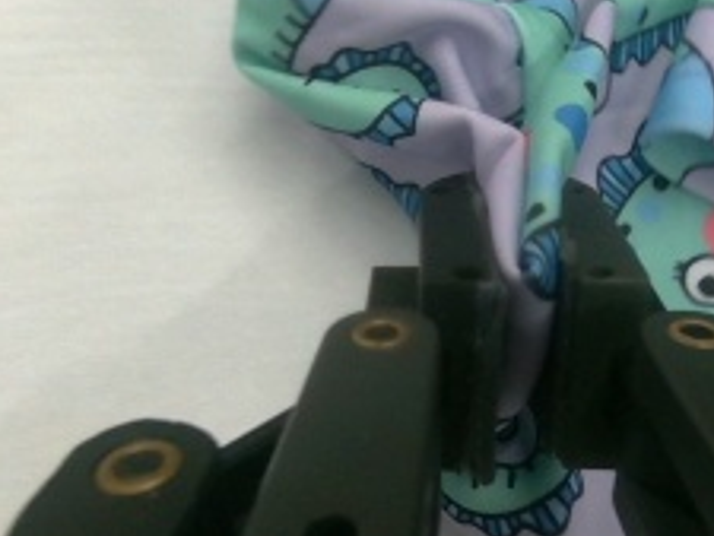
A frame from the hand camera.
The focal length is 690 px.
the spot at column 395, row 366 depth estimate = 7.2 centimetres
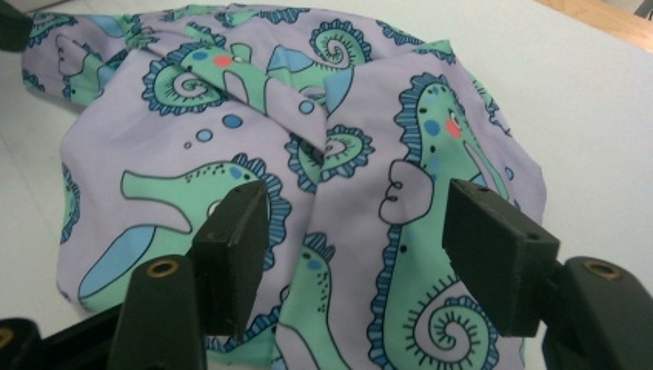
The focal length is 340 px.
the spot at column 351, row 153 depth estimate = 12.2 centimetres
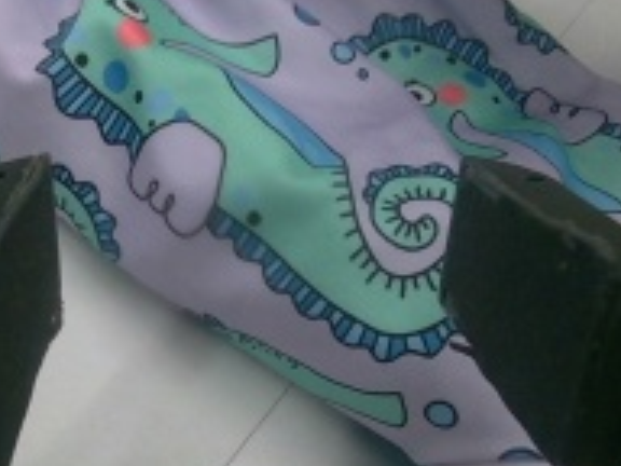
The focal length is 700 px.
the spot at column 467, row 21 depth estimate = 21.9 centimetres
